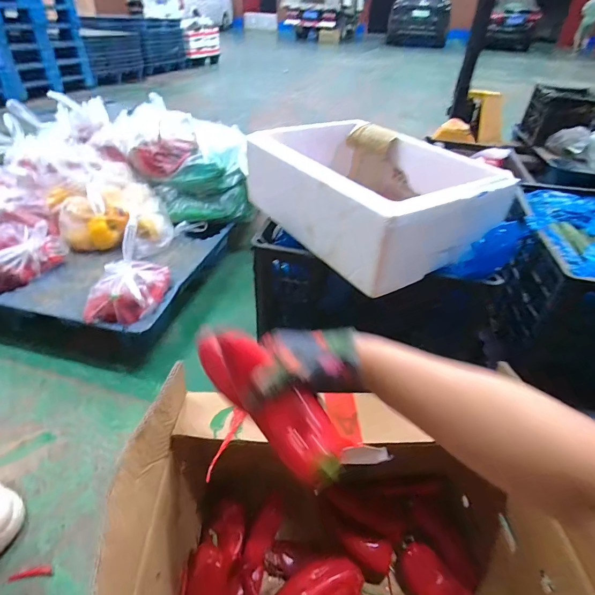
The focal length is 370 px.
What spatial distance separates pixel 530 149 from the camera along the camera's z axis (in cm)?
238.2

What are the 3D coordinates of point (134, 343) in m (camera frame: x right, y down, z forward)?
(-0.490, 0.140, 1.102)

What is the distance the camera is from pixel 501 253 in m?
0.602

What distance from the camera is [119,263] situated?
0.982m

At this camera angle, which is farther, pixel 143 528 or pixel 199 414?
pixel 199 414

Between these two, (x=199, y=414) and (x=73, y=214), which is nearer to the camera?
(x=199, y=414)

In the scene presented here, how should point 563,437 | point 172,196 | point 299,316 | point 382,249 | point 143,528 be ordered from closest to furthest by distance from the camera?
1. point 563,437
2. point 143,528
3. point 382,249
4. point 299,316
5. point 172,196

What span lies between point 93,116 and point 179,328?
2.757 feet

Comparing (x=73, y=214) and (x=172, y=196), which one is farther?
(x=172, y=196)

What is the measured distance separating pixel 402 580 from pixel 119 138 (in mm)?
1479

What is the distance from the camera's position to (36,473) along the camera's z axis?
787 millimetres

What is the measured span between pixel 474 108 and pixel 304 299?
2.302 metres

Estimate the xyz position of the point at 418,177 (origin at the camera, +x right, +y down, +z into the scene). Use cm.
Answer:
(25.6, -25.4, 77.4)

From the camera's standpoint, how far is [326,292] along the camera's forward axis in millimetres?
790

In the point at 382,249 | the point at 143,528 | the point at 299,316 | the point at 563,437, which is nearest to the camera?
the point at 563,437

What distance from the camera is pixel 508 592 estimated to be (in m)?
0.573

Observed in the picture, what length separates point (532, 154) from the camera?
2327 mm

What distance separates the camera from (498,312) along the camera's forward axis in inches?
36.79

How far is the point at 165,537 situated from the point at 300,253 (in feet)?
1.636

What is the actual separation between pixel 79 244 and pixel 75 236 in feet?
0.086

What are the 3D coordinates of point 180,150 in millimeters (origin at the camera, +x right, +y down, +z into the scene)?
(-404, -509, 1268)

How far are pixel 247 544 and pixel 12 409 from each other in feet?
2.217

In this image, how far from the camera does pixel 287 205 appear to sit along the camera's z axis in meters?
0.715
